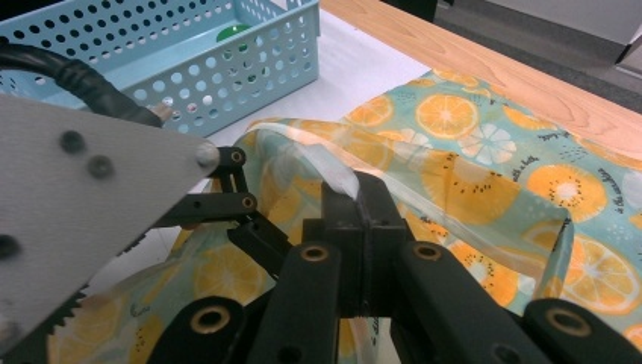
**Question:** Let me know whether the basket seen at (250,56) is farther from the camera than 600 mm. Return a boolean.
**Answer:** false

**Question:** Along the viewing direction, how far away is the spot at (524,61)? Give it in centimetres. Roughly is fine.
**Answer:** 134

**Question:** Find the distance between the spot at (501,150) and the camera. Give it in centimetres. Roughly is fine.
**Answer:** 26

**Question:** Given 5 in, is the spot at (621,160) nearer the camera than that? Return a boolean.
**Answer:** false

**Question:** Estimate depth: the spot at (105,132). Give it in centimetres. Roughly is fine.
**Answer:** 8

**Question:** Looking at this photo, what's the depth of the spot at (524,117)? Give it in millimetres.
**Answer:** 270

